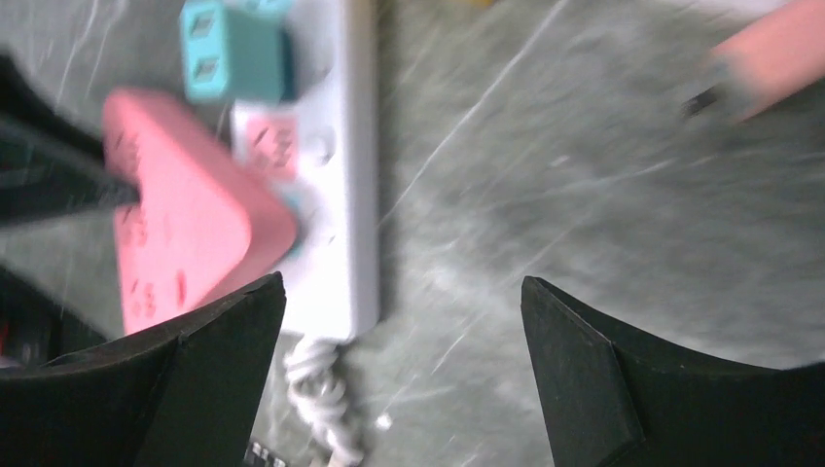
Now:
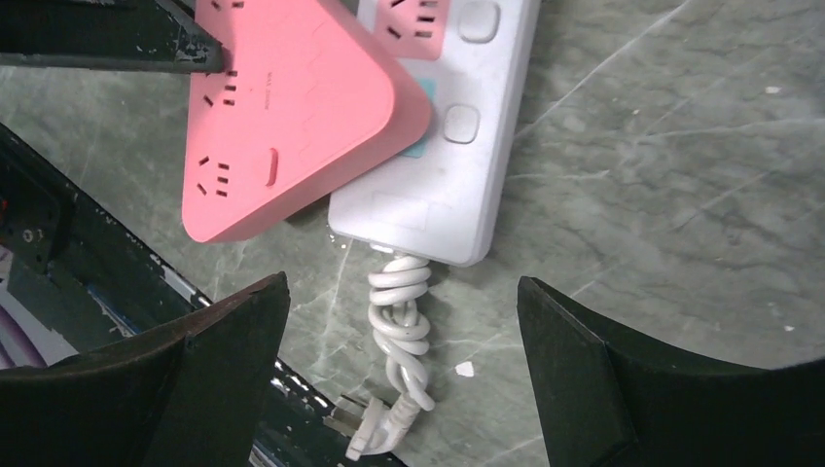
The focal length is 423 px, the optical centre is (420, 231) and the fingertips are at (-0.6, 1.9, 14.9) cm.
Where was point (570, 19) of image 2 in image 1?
[401, 124]
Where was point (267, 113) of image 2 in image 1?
[170, 242]
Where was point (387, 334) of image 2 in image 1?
[308, 405]
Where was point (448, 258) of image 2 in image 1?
[336, 336]
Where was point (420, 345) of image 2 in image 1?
[338, 409]
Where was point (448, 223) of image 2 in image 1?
[332, 307]
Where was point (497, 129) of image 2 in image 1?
[349, 228]
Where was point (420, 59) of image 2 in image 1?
[283, 180]
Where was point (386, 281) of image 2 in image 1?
[298, 361]
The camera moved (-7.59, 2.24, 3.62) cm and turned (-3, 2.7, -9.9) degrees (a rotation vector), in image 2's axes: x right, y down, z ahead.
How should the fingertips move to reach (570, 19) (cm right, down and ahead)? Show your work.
Same point in image 1: (401, 124)
Lens distortion: small
With the camera's turn undone = (401, 124) rotated by (3, -2.7, 9.9) degrees = (402, 96)
Parallax in x = 402 − 570 = -168 px
Pixels from centre = 402 − 420 = -18 px
Depth = (focal length × move right − pixels from centre × move ahead) / parallax = (423 × (-7.59) − (-18) × 3.62) / (-168) = (-3210.57 − (-65.16)) / (-168) = -3145.41 / (-168) = 18.7 cm
Right of the camera = (x − centre x) × depth / focal length = (570 − 420) × 18.7 / 423 = 6.6 cm
Down from the camera = (y − centre y) × depth / focal length = (19 − 231) × 18.7 / 423 = -9.4 cm
Offset = (right, down, depth) − fingertips = (6.6, -9.4, 18.7) − (-0.6, 1.9, 14.9) = (7.2, -11.3, 3.8) cm
If I closed now, would that point be between the fingertips? no
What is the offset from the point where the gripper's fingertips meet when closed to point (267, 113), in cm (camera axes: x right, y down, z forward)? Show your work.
Same point in image 1: (170, 242)
Lens distortion: small
With the camera's turn undone = (170, 242) rotated by (3, -2.7, 9.9) degrees = (146, 174)
Parallax in x = 146 − 267 = -121 px
Pixels from centre = 146 − 420 = -274 px
Depth = (focal length × move right − pixels from centre × move ahead) / parallax = (423 × (-7.59) − (-274) × 3.62) / (-121) = (-3210.57 − (-991.88)) / (-121) = -2218.69 / (-121) = 18.3 cm
Right of the camera = (x − centre x) × depth / focal length = (267 − 420) × 18.3 / 423 = -6.6 cm
Down from the camera = (y − centre y) × depth / focal length = (113 − 231) × 18.3 / 423 = -5.1 cm
Offset = (right, down, depth) − fingertips = (-6.6, -5.1, 18.3) − (-0.6, 1.9, 14.9) = (-6.0, -7.0, 3.4) cm
If I closed now, would that point be between the fingertips? no
